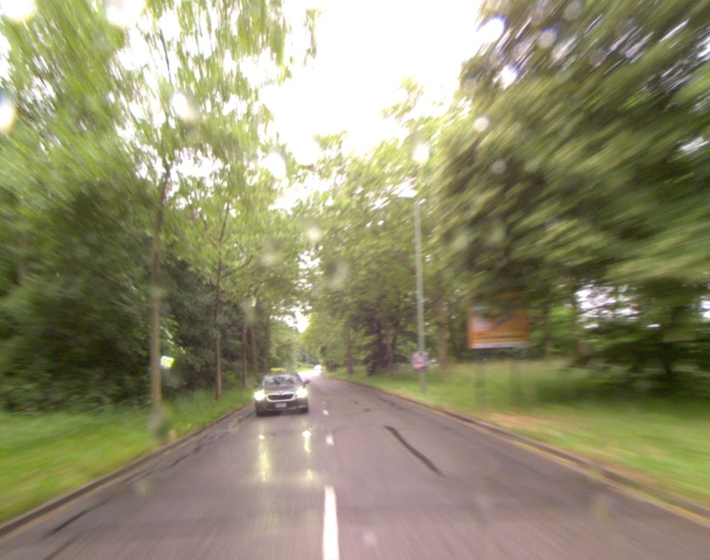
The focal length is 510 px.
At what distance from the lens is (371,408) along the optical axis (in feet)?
67.0

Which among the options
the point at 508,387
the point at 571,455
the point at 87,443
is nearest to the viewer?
the point at 571,455

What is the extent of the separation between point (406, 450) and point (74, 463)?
6.17 m

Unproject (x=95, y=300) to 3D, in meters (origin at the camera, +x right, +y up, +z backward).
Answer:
(-7.39, -0.61, -14.19)

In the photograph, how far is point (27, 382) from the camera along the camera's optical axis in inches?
561

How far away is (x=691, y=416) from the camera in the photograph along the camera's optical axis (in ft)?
33.7

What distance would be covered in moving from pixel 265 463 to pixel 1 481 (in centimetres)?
409

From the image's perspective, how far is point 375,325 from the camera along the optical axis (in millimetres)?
51867

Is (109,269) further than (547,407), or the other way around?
(109,269)

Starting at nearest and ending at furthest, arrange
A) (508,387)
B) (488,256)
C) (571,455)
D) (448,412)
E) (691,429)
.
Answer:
1. (571,455)
2. (691,429)
3. (488,256)
4. (448,412)
5. (508,387)

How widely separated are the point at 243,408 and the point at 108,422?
894 centimetres

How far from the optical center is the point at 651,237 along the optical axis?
33.3 ft

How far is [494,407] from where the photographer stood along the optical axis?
1459cm

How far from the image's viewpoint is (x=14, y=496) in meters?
6.23

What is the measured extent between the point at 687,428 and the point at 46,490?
419 inches

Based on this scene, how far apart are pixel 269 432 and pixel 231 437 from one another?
3.68 ft

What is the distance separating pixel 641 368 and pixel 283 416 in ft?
35.8

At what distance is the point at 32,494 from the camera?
6.45m

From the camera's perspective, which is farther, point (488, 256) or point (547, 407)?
point (547, 407)

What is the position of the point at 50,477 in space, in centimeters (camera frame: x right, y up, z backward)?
(-472, -302, -720)

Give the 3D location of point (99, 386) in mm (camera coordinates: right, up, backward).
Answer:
(-8343, -3456, -15780)

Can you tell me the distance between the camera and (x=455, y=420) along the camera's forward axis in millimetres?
14471

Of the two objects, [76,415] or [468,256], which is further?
[76,415]
